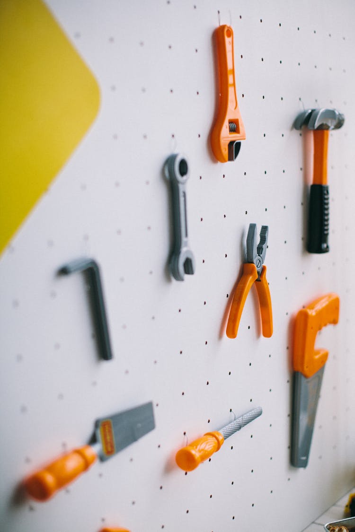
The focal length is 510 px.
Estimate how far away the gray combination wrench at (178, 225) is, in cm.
67.5
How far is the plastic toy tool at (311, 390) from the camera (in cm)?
99.8
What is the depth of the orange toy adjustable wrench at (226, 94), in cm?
72.7
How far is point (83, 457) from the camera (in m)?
0.615
